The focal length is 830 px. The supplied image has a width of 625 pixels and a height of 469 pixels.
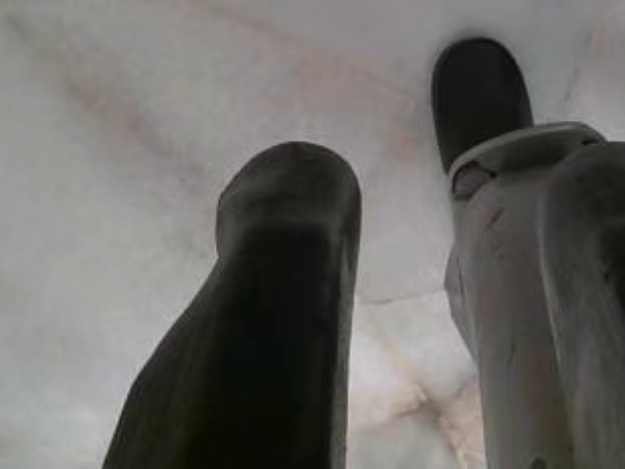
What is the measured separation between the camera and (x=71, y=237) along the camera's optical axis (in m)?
0.623

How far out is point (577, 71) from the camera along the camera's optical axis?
55.7 centimetres

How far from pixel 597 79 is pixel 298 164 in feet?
1.690

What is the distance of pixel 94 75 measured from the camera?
1.922 feet

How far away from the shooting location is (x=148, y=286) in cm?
62.9

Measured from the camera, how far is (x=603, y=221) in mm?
78

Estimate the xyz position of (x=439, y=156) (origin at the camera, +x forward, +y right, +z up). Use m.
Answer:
(0.583, 0.091, 0.056)

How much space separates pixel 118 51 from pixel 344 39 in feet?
0.520

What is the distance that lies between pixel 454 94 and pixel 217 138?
0.171 metres

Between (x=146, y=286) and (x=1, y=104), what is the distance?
6.54 inches

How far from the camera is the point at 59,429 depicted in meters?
0.668

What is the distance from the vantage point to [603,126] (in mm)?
565

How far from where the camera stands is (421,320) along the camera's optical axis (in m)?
0.619

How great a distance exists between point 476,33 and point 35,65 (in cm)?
31.0

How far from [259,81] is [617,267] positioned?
0.521m

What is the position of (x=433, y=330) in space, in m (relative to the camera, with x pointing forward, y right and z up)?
(0.620, 0.091, -0.071)

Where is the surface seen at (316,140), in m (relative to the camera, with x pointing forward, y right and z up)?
(0.586, 0.003, 0.068)

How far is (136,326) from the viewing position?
25.17 inches
